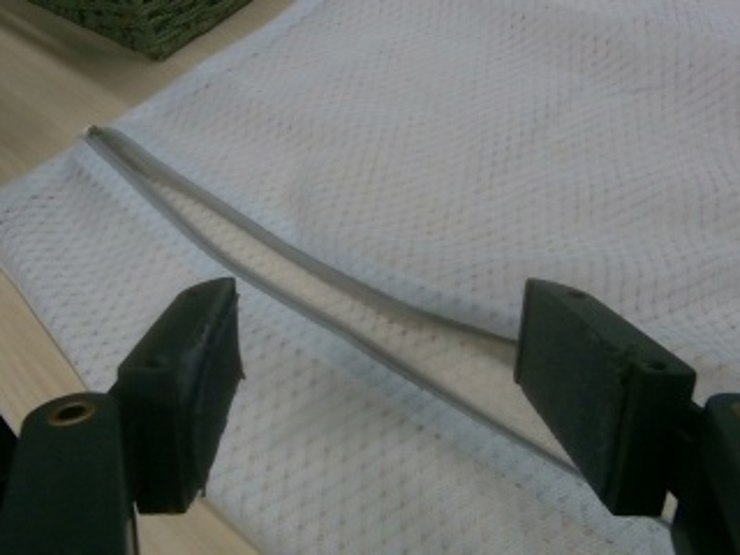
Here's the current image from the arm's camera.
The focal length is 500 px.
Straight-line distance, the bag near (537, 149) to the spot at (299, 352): 15.4 centimeters.
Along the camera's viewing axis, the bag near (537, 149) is 25.1 centimeters out.
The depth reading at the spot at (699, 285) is 20.4 centimeters.
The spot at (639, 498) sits 7.5 centimeters from the camera.
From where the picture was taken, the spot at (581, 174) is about 24.1 centimeters away.
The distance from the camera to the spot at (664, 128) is 25.6 centimeters.
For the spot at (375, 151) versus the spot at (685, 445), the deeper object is the spot at (375, 151).
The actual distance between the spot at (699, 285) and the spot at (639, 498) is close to 15.8 centimeters.
